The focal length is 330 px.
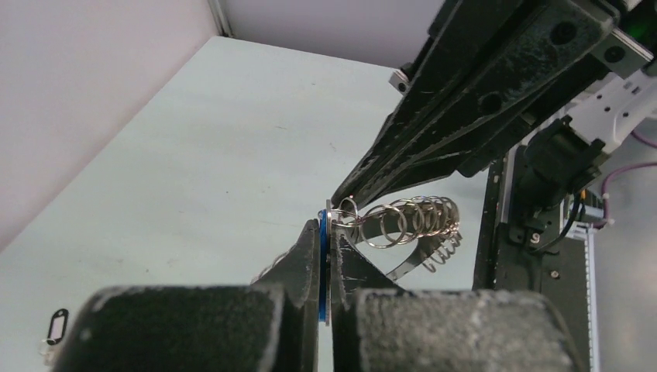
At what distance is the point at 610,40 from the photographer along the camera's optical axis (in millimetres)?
122

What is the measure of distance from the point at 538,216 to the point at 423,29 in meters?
0.450

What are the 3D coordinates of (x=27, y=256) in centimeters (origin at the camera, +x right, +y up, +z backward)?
(-47.9, -11.1, -52.1)

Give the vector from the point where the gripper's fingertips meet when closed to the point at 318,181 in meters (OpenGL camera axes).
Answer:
(-0.019, 0.027, -0.430)

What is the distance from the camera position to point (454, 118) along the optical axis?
0.142 metres

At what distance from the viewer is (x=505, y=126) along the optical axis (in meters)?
0.163

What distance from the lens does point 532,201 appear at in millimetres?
509

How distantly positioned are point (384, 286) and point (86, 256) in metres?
0.598

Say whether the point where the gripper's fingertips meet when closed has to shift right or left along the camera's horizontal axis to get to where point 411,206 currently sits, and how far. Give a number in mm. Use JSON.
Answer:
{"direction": "right", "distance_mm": 44}

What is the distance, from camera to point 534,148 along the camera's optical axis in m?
0.448

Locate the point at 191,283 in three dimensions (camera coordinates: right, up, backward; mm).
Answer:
(-204, -142, -487)

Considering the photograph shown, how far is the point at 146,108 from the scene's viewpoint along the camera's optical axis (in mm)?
704

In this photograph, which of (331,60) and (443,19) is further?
(331,60)

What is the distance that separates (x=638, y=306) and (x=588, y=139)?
237 millimetres

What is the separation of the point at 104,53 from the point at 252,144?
12.45 inches

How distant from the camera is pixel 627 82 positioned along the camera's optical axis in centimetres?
37.0

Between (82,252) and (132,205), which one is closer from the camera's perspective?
(82,252)

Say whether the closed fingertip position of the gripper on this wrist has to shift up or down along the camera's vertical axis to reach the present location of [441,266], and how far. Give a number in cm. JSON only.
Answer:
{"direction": "down", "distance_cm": 9.8}

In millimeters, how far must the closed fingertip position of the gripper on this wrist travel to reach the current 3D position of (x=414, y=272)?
370

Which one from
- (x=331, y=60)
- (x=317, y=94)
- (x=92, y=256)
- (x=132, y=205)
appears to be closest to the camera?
(x=92, y=256)

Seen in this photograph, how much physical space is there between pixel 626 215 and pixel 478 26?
22.11 inches

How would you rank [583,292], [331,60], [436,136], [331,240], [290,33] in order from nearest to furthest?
[331,240], [436,136], [583,292], [331,60], [290,33]

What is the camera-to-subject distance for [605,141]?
389 mm

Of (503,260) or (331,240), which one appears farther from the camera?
(503,260)

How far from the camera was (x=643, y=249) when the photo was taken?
0.479m

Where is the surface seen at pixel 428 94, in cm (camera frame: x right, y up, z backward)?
(4.2, 4.0, -14.5)
